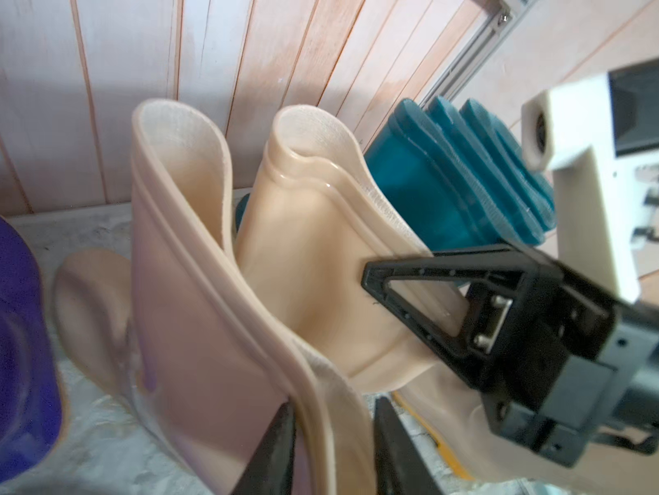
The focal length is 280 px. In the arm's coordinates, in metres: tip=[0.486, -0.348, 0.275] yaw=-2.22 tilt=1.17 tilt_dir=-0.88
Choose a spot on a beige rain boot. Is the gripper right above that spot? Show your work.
Beige rain boot: at (612, 471)
Going straight down, the gripper lands at: (335, 409)
Offset right in the image ≈ 0.320 m
Offset up in the image ≈ -0.015 m
Image right, in the arm's axes = (cos(yaw), sin(yaw)) = (cos(-2.22), sin(-2.22)) = (-0.605, -0.797)
Image up, in the arm's axes = (-sin(yaw), cos(yaw)) = (0.797, -0.605)
Move = offset right × image right + offset up × image up = 0.320 × (-0.605, -0.797) + (-0.015) × (0.797, -0.605) = (-0.206, -0.246) m
Target = tip + move = (0.486, -0.348) + (-0.206, -0.246) = (0.280, -0.594) m
Length of the move = √((-0.206)² + (-0.246)²) = 0.321 m
Lined up (within 0.02 m)? 0.321 ≥ 0.02, so no
